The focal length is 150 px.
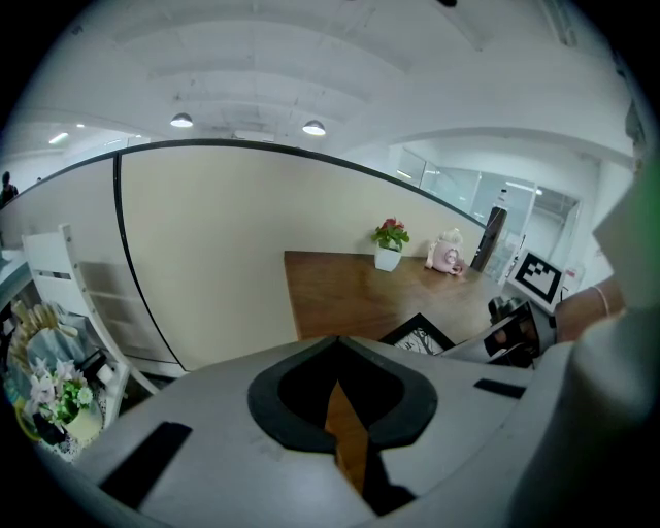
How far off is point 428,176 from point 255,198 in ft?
15.05

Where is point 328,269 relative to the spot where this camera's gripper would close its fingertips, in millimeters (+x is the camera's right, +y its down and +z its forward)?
(-21, -34, 270)

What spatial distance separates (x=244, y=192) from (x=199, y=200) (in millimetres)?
116

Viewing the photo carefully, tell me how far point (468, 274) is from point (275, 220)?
84.1 centimetres

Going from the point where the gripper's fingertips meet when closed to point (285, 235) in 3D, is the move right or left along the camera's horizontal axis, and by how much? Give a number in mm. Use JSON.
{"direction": "left", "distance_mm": 140}

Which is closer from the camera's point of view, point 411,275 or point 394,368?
point 394,368

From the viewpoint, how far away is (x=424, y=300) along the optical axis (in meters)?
0.34

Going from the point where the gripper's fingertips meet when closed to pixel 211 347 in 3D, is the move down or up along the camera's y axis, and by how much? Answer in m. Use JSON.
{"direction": "down", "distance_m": 0.285}

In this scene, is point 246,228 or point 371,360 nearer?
point 371,360

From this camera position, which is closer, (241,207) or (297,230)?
(241,207)

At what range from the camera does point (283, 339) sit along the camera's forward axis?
57.4 centimetres

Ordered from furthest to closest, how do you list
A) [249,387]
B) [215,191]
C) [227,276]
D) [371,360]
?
[227,276] → [215,191] → [371,360] → [249,387]

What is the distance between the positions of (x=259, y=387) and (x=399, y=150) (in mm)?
3970

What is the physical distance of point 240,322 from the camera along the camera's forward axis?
0.47m

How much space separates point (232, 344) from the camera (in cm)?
50.2

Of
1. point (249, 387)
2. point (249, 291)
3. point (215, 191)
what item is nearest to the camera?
point (249, 387)

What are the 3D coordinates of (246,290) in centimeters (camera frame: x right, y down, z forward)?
(-26.6, 8.8, 43.7)

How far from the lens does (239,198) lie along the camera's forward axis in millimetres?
328

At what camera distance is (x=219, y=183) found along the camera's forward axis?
0.961ft

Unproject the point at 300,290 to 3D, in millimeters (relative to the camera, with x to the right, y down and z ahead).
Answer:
(-62, 54, 287)

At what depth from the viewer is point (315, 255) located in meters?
0.44

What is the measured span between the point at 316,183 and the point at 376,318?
0.35 m

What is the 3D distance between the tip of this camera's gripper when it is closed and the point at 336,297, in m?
0.18

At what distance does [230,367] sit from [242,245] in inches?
15.22

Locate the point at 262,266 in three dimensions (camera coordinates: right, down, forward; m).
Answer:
(-0.205, 0.014, 0.423)

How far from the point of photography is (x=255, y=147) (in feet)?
0.95

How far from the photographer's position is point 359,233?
491mm
